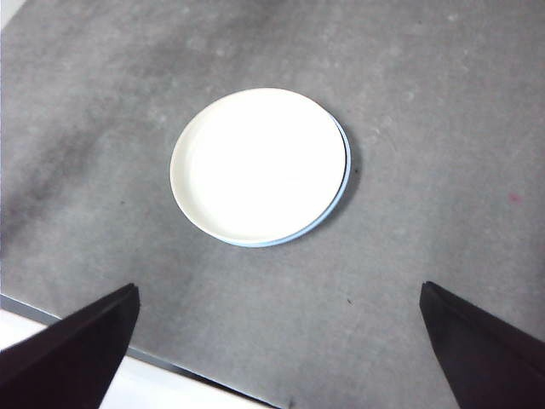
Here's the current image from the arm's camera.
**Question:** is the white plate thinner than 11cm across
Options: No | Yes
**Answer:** No

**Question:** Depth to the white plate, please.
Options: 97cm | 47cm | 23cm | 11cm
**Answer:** 47cm

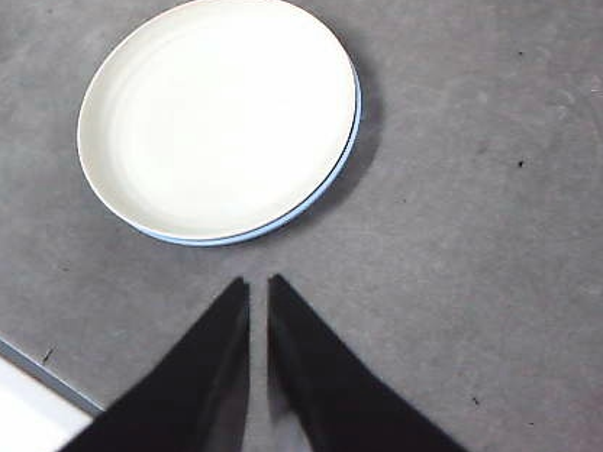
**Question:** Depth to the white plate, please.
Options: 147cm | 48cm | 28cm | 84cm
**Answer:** 48cm

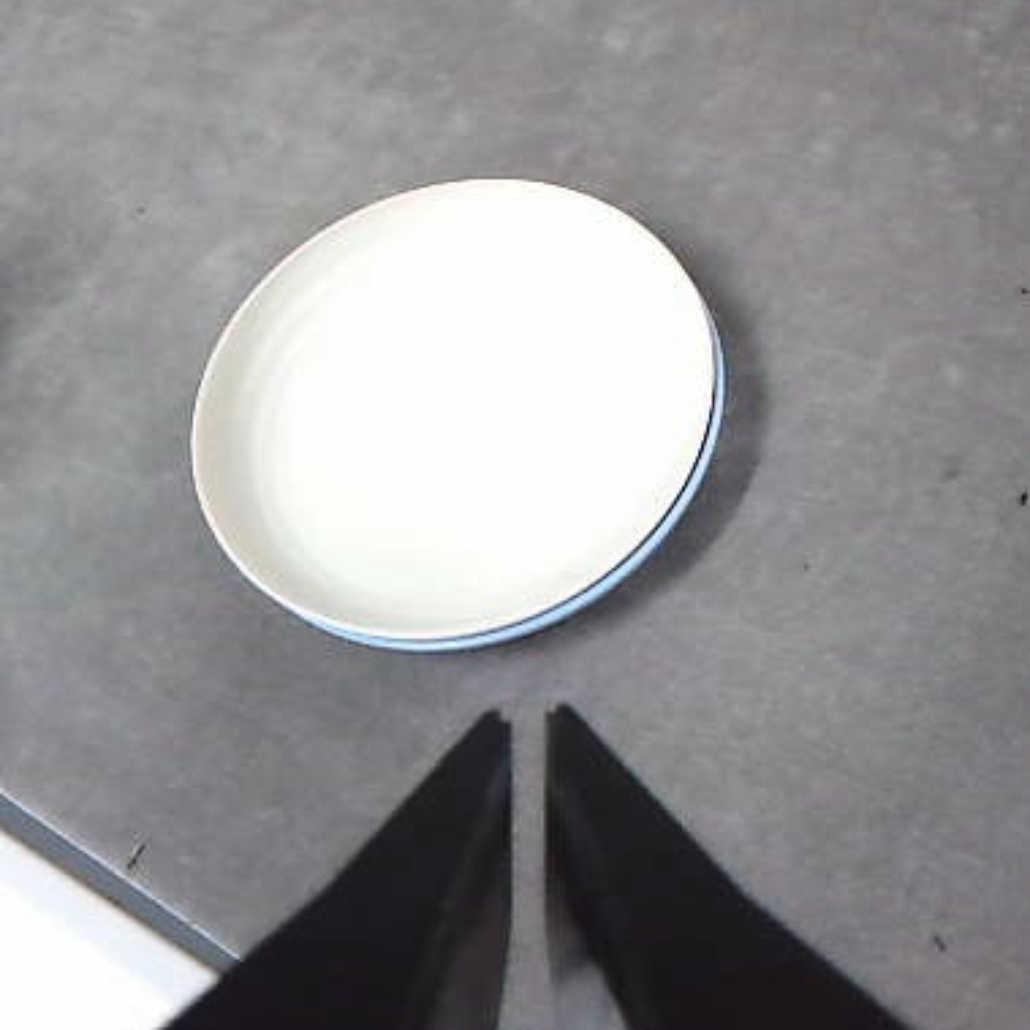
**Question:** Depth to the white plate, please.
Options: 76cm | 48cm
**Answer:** 48cm

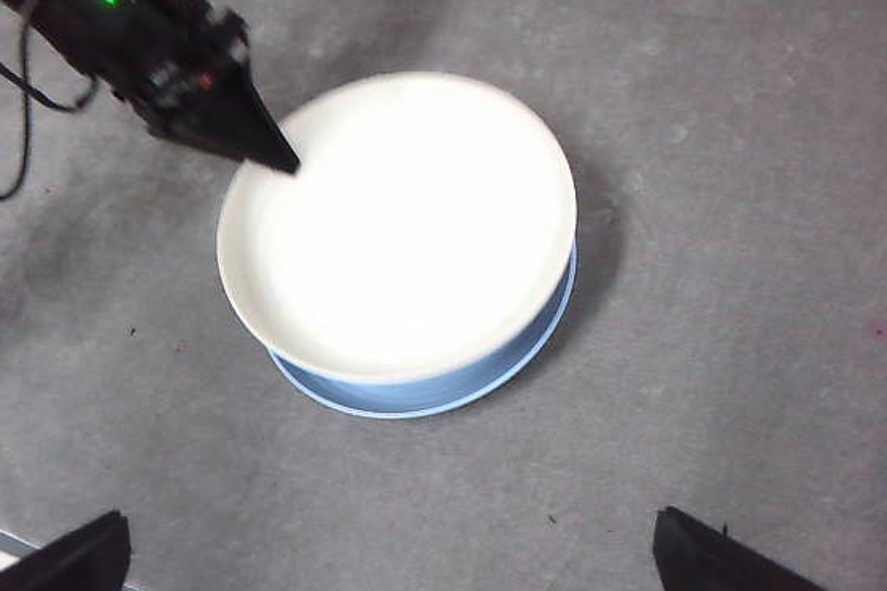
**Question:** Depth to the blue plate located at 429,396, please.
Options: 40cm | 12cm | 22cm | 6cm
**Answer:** 40cm

